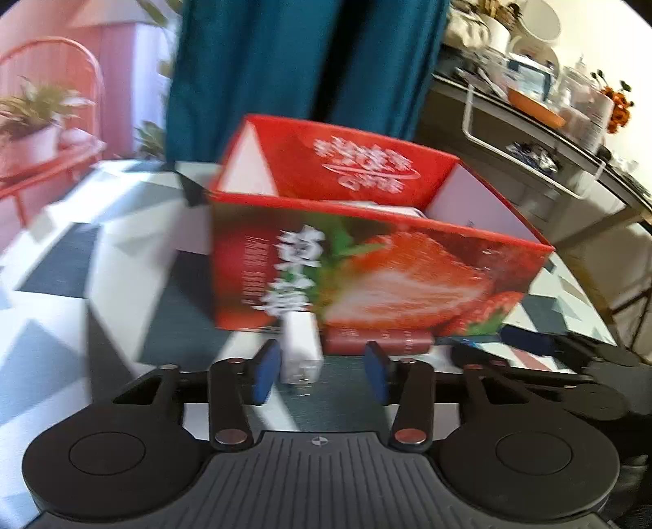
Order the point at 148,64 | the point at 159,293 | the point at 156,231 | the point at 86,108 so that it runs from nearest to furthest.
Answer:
the point at 159,293 → the point at 156,231 → the point at 86,108 → the point at 148,64

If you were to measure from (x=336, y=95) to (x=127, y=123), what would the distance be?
0.658m

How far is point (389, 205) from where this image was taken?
1.417 ft

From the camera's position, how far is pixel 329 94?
0.461m

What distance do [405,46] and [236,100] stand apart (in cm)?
29.6

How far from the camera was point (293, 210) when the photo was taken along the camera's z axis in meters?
0.182

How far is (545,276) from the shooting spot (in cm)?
44.9

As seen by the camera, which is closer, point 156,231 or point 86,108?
point 156,231

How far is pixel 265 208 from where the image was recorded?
0.588 feet

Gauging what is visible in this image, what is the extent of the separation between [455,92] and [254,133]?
0.457 metres

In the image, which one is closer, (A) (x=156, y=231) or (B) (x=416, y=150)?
(A) (x=156, y=231)

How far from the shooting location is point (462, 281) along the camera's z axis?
0.240 metres

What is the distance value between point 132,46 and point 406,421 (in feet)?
3.223

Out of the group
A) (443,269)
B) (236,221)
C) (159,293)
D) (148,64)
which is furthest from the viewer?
(148,64)

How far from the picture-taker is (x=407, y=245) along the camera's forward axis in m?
0.208

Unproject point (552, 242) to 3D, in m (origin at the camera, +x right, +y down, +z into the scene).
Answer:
(0.962, -0.134, 0.992)

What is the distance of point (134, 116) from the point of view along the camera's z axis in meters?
0.697

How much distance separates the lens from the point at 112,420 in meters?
0.056

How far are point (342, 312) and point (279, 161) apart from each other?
0.230 metres

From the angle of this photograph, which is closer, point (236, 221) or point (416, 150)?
point (236, 221)

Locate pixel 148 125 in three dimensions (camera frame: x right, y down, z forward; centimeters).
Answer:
(-54.1, -47.0, 76.2)

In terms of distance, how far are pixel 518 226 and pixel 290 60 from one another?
1.285 ft

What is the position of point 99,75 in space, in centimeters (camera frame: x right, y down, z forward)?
(-58.3, -52.6, 50.6)
